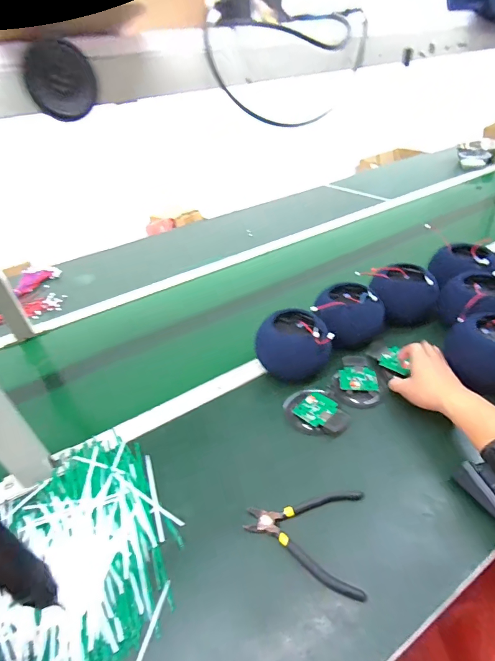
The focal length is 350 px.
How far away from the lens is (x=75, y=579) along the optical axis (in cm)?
39.8

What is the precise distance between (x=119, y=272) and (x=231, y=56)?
0.820 meters

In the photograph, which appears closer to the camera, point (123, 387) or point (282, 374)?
point (282, 374)

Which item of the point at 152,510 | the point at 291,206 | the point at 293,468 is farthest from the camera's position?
the point at 291,206

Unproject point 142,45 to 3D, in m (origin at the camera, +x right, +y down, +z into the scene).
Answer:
(-0.111, -0.301, 0.367)

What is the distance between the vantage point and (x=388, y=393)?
1.876 feet

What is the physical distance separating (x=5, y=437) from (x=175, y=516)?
9.72 inches

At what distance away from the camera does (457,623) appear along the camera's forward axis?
611 millimetres

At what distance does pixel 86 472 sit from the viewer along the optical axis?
0.509m

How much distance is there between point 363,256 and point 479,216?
3.040 ft

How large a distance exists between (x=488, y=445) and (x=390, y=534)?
0.589 feet

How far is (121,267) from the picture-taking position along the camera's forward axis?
1.130 meters

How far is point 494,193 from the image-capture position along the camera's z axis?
5.241 ft

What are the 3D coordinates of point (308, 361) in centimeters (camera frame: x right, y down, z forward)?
(10.9, 5.5, 62.5)

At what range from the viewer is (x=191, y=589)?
399mm

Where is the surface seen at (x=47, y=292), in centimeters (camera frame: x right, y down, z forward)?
(-58.2, -11.0, 101.0)

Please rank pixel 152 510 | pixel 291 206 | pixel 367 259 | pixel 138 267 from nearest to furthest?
pixel 152 510 → pixel 367 259 → pixel 138 267 → pixel 291 206

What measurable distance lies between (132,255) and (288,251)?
0.527 metres

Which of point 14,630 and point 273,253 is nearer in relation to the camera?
point 14,630

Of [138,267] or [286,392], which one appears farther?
[138,267]

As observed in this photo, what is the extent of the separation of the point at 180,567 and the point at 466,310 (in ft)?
2.035

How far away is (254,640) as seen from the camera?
35.7 centimetres

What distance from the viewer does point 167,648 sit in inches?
14.01
